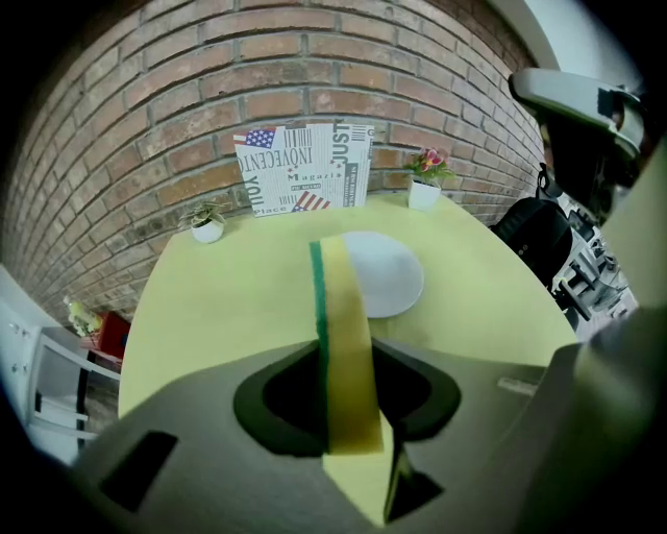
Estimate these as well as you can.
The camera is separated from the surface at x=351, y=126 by 0.224 m.
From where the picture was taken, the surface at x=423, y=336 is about 0.162 m away.
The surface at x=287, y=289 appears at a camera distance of 0.204 m.
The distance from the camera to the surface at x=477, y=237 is 0.289 m.
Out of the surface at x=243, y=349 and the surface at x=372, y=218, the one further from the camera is the surface at x=372, y=218.
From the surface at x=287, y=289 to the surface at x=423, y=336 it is 0.181 m.
